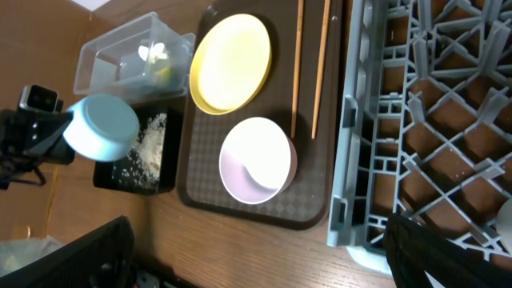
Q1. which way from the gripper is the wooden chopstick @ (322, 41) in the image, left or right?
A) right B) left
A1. A

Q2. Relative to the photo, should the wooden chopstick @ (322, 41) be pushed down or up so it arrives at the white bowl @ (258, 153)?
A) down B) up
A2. A

